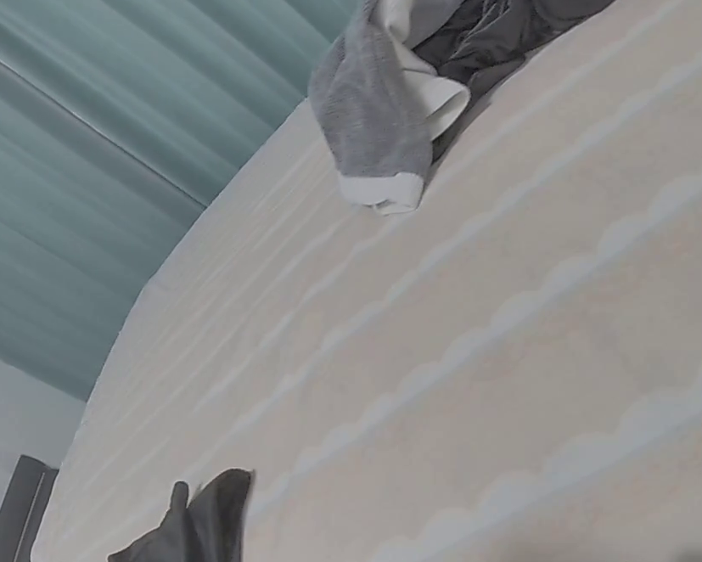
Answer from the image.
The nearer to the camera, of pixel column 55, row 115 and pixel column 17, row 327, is pixel column 55, row 115.
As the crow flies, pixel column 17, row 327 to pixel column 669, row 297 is 2.7 m.
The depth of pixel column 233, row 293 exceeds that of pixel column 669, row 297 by 0.4 m.
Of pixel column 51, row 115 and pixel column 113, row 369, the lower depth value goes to pixel column 113, row 369.
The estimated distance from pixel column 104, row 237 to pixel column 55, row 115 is 0.6 m.
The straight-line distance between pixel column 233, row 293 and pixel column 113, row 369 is 0.8 m.
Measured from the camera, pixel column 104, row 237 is 1.9 m away.
